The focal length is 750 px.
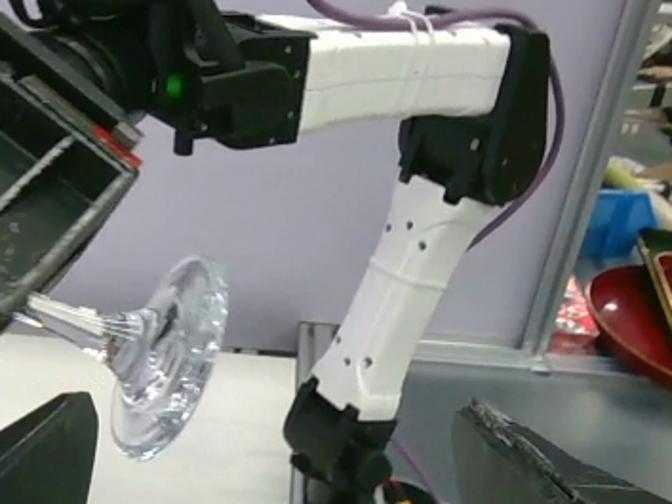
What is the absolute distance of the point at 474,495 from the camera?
131 millimetres

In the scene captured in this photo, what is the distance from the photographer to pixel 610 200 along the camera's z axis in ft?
3.799

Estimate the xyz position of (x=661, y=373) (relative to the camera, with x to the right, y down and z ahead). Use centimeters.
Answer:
(38.6, 14.7, 91.2)

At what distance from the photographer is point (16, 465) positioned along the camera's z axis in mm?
101

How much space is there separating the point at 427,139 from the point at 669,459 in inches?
19.89

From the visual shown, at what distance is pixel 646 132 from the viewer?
4.417ft

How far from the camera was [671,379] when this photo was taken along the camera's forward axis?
0.908m

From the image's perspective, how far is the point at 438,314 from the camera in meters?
0.953

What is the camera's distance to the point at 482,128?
0.520 m

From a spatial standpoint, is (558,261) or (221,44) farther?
(558,261)

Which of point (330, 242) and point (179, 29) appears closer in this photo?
point (179, 29)

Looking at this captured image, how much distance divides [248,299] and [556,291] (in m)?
0.377

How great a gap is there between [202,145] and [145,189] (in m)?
0.090

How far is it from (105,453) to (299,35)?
512 mm

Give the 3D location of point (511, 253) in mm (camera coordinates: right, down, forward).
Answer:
(206, 4, 908)

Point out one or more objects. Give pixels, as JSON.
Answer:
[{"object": "glass", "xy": [164, 354]}]

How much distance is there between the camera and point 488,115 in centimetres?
51.7

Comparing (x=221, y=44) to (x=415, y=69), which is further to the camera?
(x=415, y=69)
